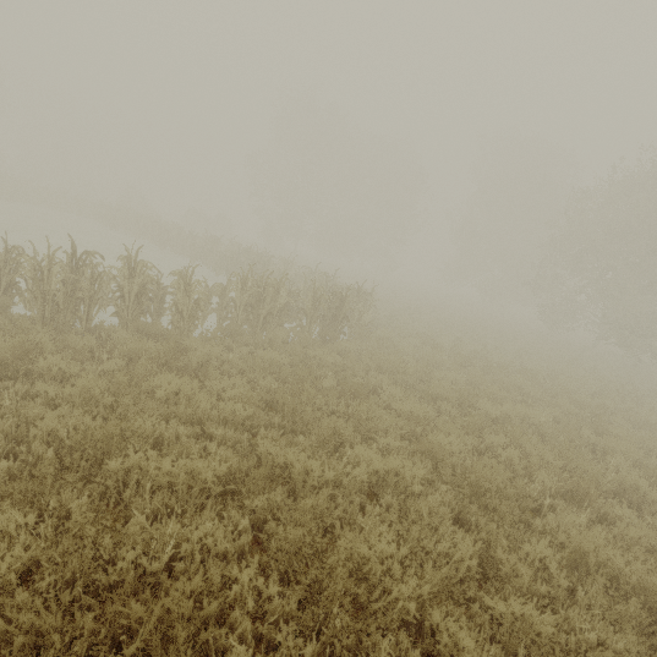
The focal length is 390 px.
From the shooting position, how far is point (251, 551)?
3.93m

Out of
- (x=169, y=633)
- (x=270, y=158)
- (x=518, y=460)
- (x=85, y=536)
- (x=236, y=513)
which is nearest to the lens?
(x=169, y=633)

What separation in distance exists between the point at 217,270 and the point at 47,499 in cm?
1777

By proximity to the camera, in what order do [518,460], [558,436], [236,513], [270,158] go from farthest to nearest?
[270,158] → [558,436] → [518,460] → [236,513]

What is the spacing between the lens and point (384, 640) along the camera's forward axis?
2.85 meters

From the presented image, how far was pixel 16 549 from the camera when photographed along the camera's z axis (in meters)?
2.71

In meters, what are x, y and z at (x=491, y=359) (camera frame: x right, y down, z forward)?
(6.16, 1.15, 14.86)

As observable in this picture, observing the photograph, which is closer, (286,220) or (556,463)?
(556,463)

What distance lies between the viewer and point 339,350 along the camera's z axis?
10299mm

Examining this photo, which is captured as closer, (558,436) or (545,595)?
(545,595)

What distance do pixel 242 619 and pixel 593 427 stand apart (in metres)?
9.14

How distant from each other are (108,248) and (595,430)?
2336 cm

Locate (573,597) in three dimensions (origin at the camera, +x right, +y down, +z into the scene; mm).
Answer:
(2595, 2852, 4199)

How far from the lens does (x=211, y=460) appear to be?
4.46 m

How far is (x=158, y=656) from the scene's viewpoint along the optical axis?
8.57 feet

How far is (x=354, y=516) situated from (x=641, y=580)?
2953mm

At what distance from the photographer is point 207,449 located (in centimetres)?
508

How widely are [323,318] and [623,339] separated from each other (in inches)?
707

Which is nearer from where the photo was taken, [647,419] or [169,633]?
[169,633]

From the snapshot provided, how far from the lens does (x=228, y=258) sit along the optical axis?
1952cm

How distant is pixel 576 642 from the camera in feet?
11.7
